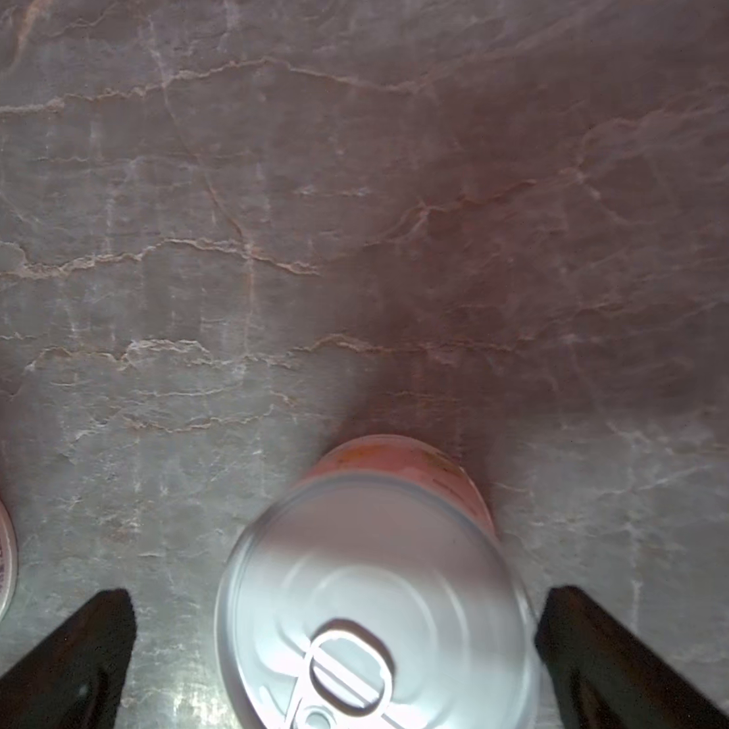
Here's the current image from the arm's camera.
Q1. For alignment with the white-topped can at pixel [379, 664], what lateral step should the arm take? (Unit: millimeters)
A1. right 11 mm

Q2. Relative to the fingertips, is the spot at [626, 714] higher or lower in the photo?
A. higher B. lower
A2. B. lower

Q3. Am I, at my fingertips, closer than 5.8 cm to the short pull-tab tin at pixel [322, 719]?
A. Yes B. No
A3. A. Yes

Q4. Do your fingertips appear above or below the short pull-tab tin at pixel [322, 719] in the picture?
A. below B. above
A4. B. above

